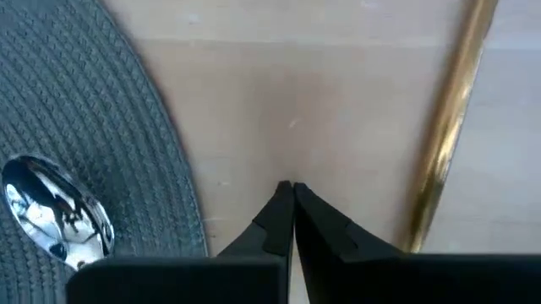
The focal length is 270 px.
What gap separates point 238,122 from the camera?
0.11 meters

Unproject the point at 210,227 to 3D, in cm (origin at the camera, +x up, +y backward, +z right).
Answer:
(-3.2, -11.7, -2.4)

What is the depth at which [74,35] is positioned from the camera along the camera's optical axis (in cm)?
10.4

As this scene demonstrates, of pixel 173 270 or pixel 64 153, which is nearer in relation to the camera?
pixel 173 270

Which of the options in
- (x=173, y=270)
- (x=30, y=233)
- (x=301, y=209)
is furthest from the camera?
(x=30, y=233)

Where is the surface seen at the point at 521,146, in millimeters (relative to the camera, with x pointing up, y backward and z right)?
(2, -102, 95)

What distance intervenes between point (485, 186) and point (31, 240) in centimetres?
19.2

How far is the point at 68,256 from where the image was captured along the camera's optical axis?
0.355 ft

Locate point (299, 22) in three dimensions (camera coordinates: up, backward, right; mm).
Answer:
(47, -100, 12)

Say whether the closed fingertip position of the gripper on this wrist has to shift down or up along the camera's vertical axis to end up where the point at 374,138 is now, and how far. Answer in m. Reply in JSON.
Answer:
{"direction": "up", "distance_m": 0.024}

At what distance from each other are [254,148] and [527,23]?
106mm

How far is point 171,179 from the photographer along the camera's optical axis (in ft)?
0.37

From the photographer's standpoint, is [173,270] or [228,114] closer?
[173,270]

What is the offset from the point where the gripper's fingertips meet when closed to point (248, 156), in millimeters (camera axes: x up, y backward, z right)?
(17, -1, -18)

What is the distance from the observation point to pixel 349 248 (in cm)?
6.0

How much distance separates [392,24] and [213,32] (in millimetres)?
65

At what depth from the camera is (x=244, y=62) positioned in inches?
4.08

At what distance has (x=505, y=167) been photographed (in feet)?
0.34

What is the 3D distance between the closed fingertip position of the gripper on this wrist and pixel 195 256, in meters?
0.05

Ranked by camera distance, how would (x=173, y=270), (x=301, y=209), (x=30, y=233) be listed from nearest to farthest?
(x=173, y=270), (x=301, y=209), (x=30, y=233)

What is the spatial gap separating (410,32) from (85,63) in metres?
0.12

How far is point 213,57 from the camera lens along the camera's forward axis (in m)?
0.10

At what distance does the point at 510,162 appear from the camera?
0.339ft

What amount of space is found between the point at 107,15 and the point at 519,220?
0.583ft

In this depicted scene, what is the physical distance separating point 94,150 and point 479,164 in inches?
6.03

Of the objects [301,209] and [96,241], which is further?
[96,241]

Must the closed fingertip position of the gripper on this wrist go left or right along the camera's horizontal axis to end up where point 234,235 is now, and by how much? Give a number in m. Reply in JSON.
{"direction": "left", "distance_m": 0.024}
